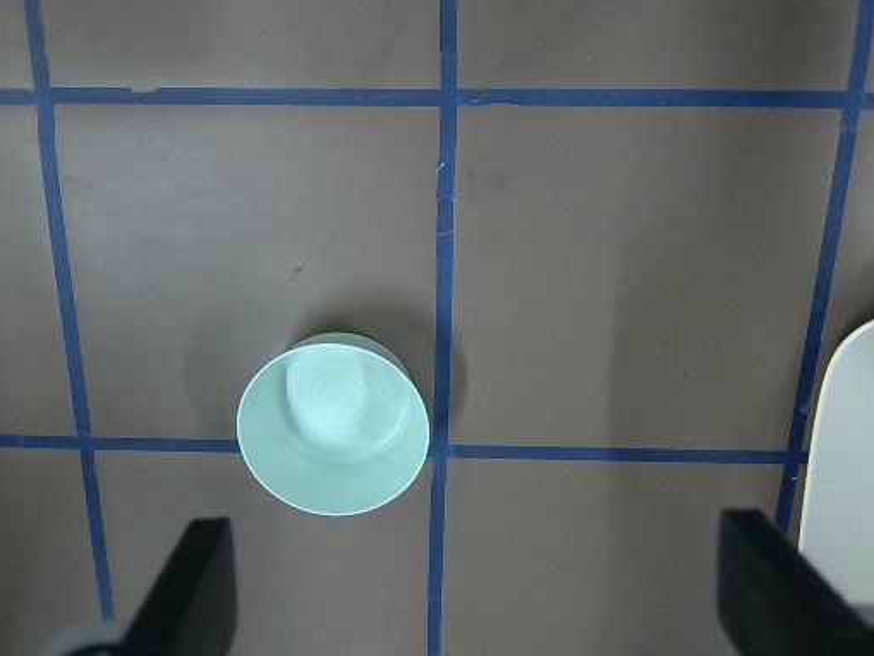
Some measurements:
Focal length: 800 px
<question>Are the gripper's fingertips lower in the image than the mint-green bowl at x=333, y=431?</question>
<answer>Yes.</answer>
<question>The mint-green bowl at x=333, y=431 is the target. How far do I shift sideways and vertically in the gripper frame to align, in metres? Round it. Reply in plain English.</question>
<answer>Aligning the claw with the mint-green bowl at x=333, y=431 in the gripper's frame takes 0.07 m left and 0.11 m down.</answer>
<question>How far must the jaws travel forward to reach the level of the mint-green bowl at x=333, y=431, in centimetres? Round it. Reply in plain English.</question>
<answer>Measured along the approach axis, the fingertips are short of the mint-green bowl at x=333, y=431 by 37 cm.</answer>
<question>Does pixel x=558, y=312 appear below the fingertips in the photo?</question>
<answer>No.</answer>
